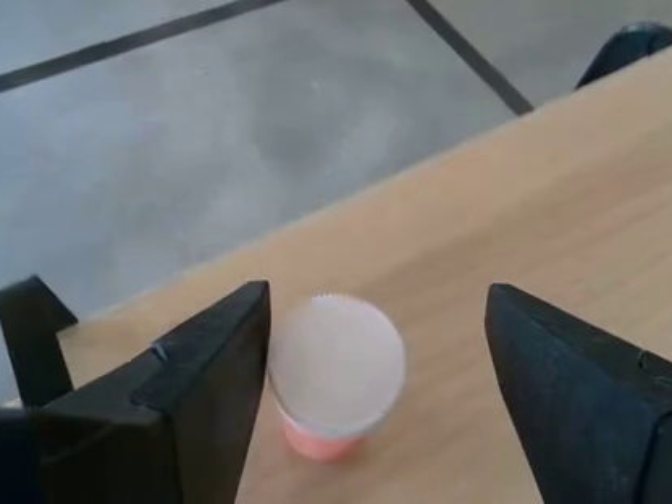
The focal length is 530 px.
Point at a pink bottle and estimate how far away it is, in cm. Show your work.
Location: (335, 375)
Endpoints: (268, 377), (404, 377)
Span in the image = 404 − 268 = 136 px
Actual span ≈ 2.5 cm
Distance = focal length × actual span ÷ span in the image = 530 × 2.5 ÷ 136 = 9.7 cm
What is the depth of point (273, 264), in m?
0.177
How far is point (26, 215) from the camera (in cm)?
128.5
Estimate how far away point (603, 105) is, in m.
0.226
